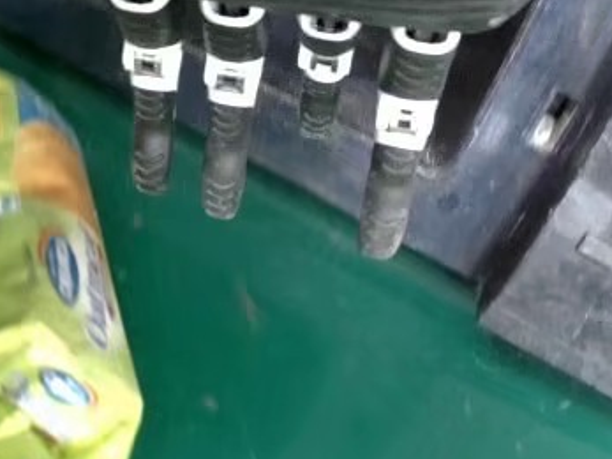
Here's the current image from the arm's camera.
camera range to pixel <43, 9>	30.4cm.
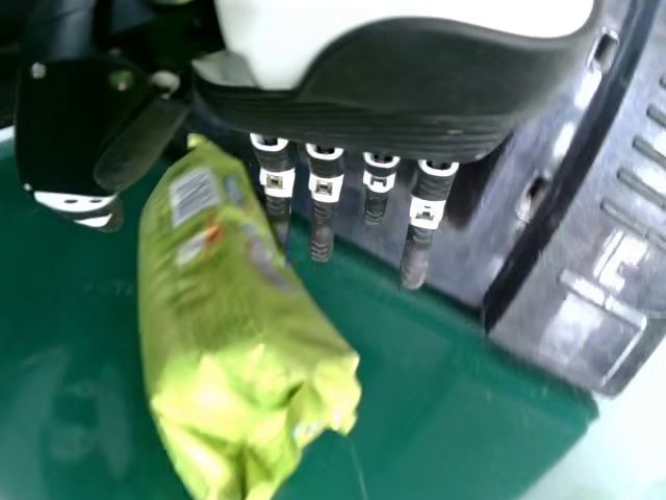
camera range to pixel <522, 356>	21.6cm.
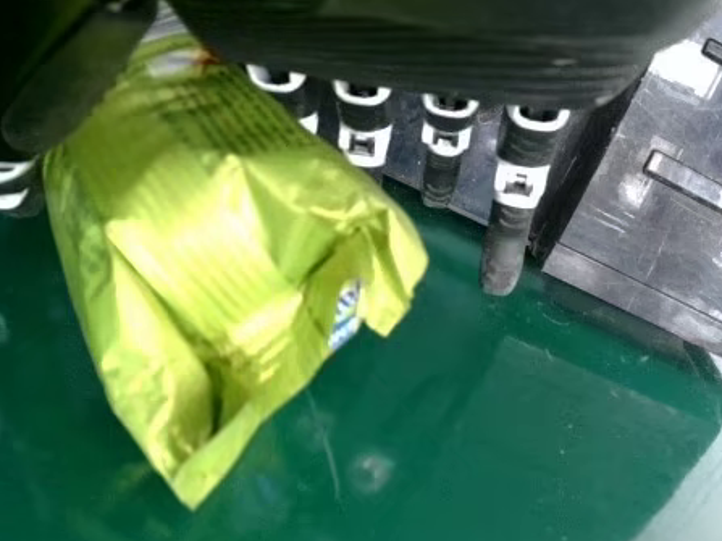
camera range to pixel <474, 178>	22.3cm.
